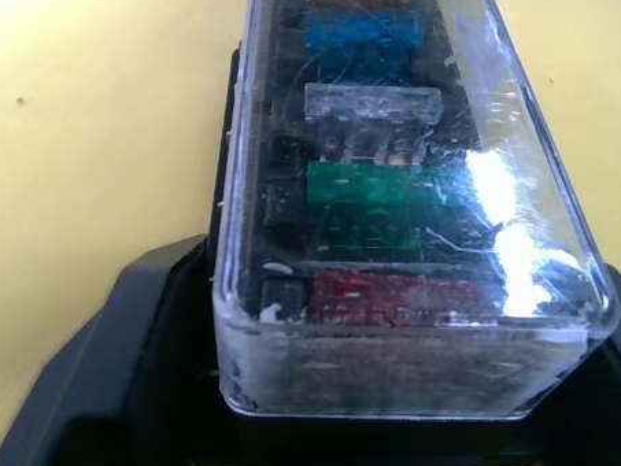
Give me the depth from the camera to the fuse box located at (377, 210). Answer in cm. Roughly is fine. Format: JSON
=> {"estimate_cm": 7}
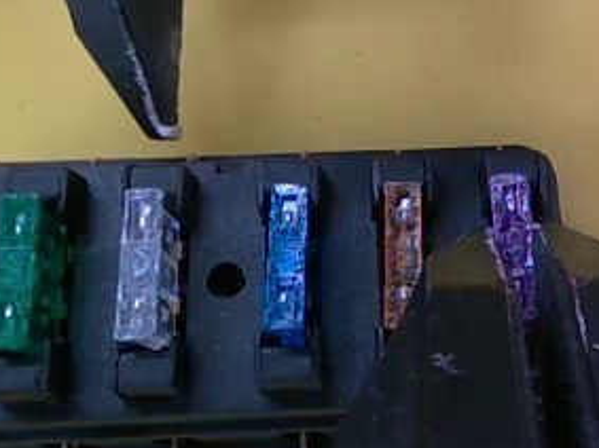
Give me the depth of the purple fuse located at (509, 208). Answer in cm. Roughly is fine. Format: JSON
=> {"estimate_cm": 11}
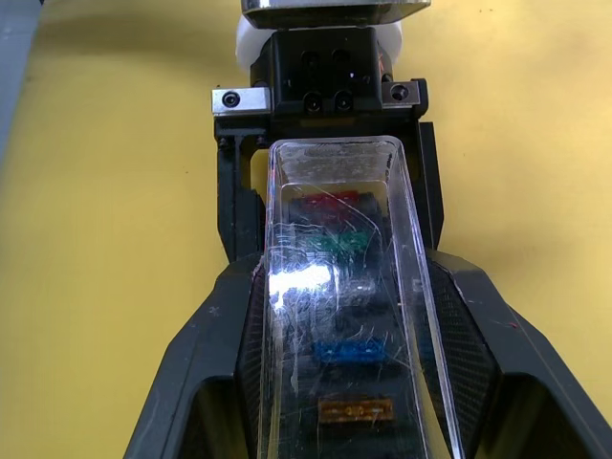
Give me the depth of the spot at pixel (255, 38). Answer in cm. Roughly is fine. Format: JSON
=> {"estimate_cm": 14}
